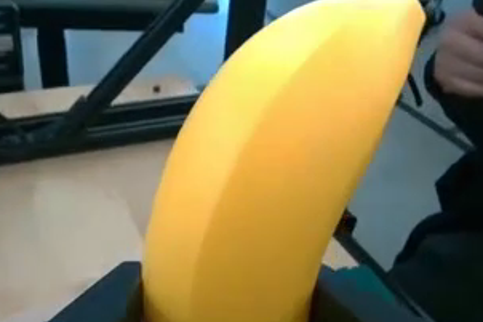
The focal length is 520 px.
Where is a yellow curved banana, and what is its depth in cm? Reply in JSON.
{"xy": [275, 146], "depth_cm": 8.4}
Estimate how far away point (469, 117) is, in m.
0.670
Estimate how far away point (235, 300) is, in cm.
8.9
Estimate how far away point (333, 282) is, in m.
0.095
